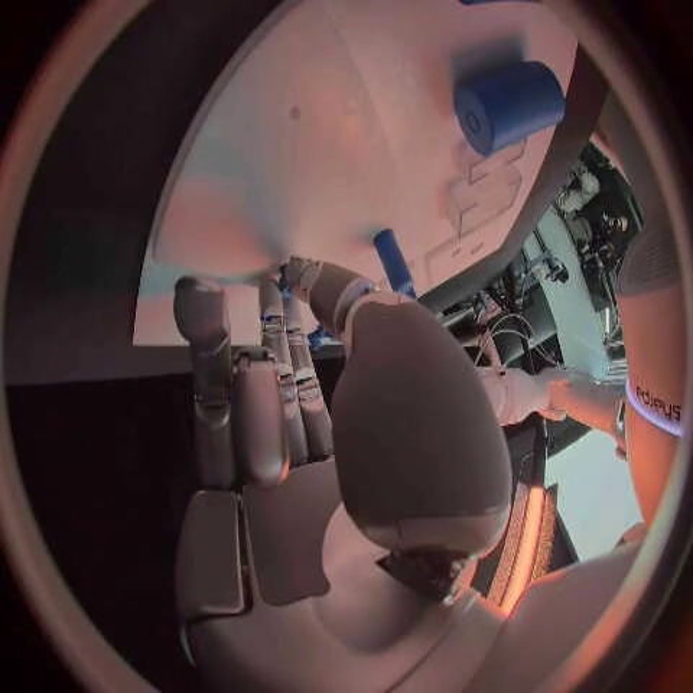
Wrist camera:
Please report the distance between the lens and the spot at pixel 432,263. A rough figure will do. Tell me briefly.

Around 24 cm.

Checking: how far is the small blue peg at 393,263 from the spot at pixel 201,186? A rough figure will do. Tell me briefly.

Looks like 12 cm.

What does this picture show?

It shows a fisheye view of a grey robotic hand at the edge of a light-coloured table with blue cylinders on it.

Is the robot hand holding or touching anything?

Hard to tell; its fingertips are partly hidden at the table's edge.

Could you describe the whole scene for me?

A grey robotic hand with jointed fingers reaches toward a pale tabletop, seen through a round fisheye view. A thick blue cylinder and a thinner blue one are on the table, near some faint outlined shapes. To the right are cables, other equipment and part of a robot with a glowing ring.

